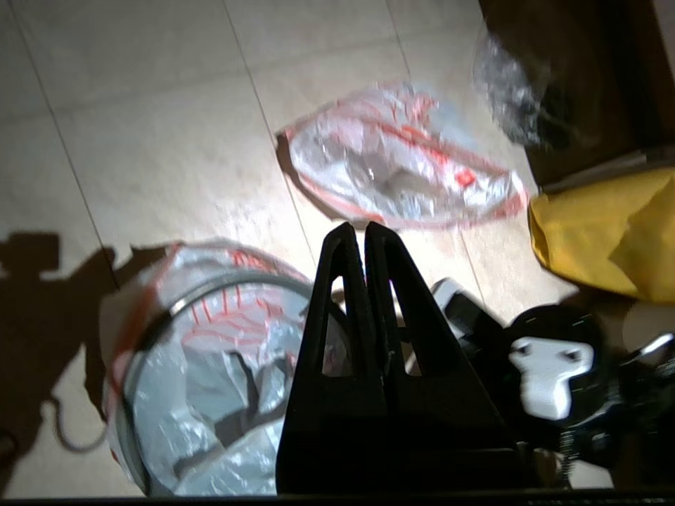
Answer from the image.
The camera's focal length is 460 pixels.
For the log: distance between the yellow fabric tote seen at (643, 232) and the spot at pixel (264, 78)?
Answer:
0.698 metres
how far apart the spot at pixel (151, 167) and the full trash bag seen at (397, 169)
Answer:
0.384 metres
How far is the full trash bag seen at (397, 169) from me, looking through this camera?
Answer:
0.703 metres
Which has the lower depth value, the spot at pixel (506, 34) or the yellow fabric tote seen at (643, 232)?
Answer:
the yellow fabric tote seen at (643, 232)
